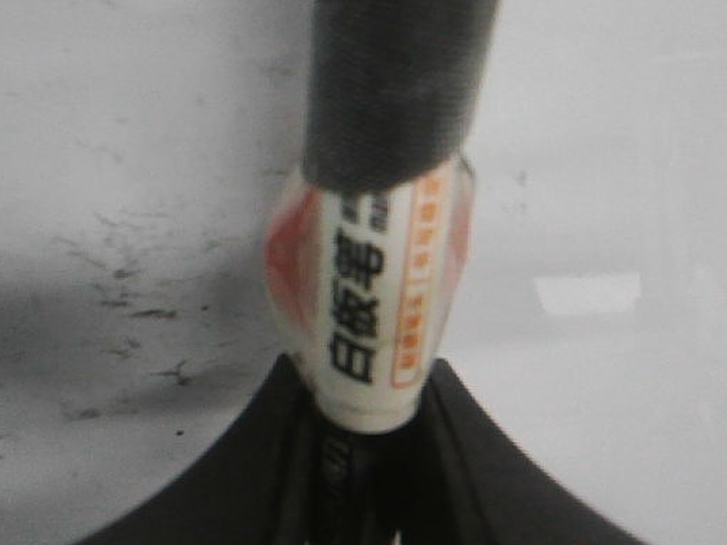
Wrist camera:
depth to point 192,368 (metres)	0.146
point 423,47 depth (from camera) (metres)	0.071
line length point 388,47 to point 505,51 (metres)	0.045
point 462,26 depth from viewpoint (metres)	0.072
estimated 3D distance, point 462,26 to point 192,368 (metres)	0.099
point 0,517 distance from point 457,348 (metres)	0.118
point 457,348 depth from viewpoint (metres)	0.149
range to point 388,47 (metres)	0.071
